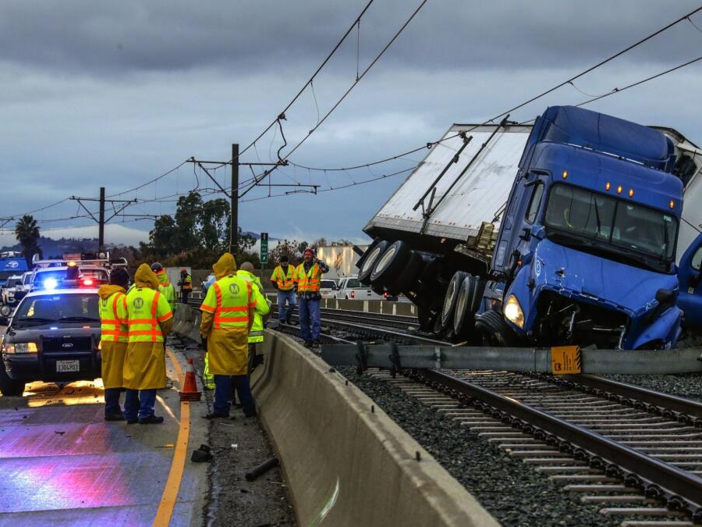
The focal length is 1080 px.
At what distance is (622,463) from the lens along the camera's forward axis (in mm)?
7985

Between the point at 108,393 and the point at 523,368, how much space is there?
4641mm

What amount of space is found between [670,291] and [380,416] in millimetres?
8206

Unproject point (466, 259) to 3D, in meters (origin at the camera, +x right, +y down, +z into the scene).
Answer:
(2.17, -0.07, 20.32)

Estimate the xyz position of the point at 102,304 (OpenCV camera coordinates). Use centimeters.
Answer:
(-283, 46, 1232)

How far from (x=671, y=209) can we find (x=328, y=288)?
42226 mm

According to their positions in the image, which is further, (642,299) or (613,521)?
(642,299)

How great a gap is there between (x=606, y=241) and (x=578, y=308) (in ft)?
5.54

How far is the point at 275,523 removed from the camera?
288 inches

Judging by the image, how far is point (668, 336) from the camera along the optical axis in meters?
13.5

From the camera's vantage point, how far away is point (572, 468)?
805 centimetres

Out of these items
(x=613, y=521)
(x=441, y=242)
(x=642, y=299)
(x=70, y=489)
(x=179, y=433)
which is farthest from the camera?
(x=441, y=242)

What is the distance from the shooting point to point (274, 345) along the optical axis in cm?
1325

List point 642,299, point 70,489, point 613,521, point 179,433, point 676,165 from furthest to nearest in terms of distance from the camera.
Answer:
point 676,165 > point 642,299 > point 179,433 > point 70,489 > point 613,521

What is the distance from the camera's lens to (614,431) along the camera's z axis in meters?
9.99

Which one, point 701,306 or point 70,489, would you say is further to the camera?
point 701,306

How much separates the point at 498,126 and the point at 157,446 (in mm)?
12330

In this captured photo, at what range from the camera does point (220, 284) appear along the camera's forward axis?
1172 cm

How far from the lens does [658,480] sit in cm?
729

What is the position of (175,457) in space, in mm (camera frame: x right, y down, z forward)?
(-1568, 1732, 9639)

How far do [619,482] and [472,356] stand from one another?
15.9ft

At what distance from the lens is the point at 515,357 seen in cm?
1225

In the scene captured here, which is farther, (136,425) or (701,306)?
(701,306)
